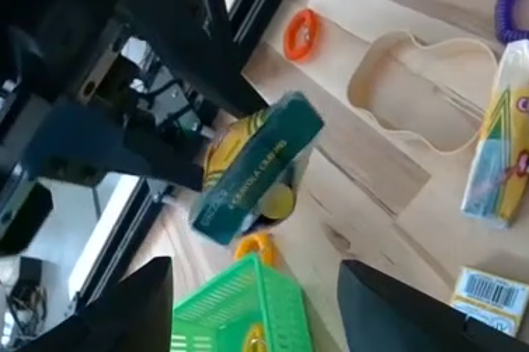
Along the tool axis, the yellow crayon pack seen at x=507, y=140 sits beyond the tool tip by 135 millimeters.
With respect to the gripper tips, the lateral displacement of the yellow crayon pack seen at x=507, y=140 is 137 millimeters to the right.
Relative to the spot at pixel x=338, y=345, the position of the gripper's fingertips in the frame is higher.
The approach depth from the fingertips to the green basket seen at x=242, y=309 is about 262 millimeters.
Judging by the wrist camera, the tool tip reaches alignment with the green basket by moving down.
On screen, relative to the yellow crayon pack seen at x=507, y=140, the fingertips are lower.
